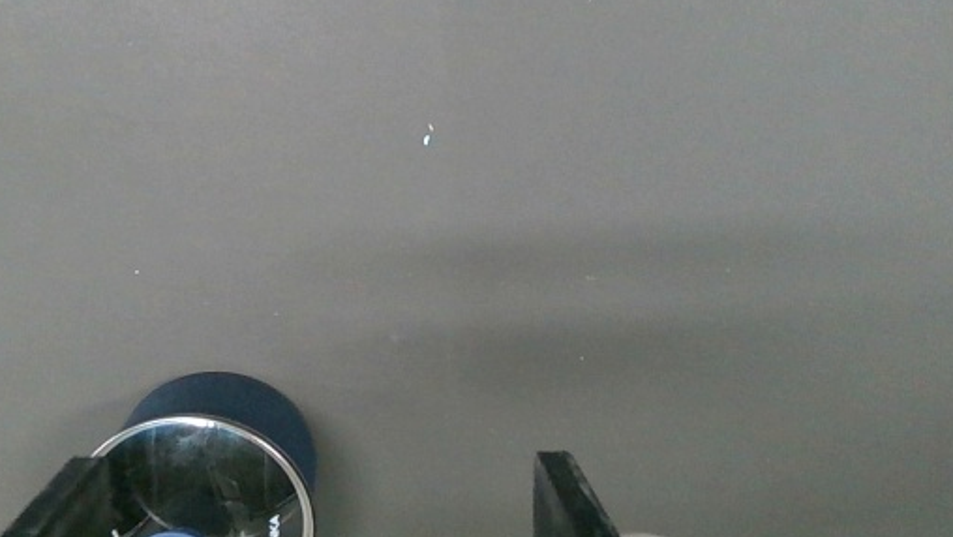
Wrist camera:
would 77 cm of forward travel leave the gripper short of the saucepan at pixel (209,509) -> No
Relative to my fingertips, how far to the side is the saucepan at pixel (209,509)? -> About 10.2 cm to the left.
